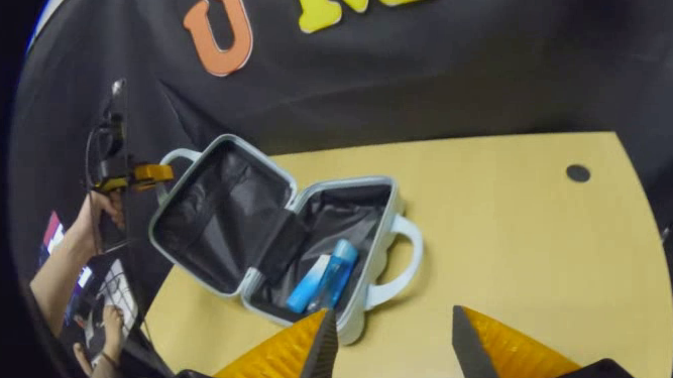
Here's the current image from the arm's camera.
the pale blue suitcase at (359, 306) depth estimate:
45.8cm
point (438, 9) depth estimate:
57.2cm
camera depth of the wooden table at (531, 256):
43.9cm
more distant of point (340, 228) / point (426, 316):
point (340, 228)
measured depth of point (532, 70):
57.5cm
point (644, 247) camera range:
33.1cm
